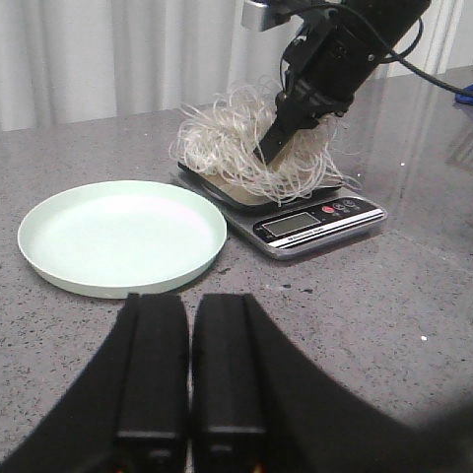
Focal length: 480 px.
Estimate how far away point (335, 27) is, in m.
0.373
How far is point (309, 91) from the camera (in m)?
0.406
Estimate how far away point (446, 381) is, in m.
0.314
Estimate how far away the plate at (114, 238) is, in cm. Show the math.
Actual size ≈ 17.9 cm
Edge pixels: (18, 239), (225, 239)
Size in pixels = 225 - 18 = 207 px
Distance = focal length * actual size / size in pixels = 480 * 17.9 / 207 = 41.5 cm
